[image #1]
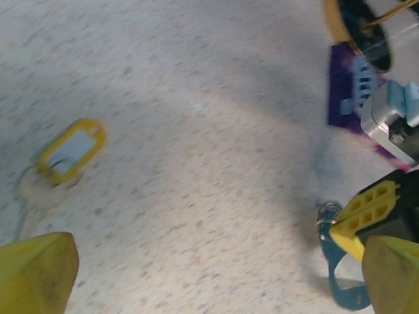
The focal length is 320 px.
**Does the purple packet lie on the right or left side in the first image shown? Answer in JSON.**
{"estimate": "right"}

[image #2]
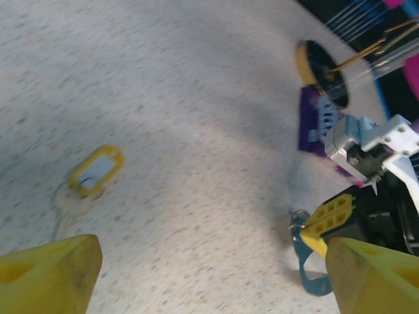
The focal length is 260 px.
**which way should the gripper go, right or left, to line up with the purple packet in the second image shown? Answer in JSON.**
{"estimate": "right"}

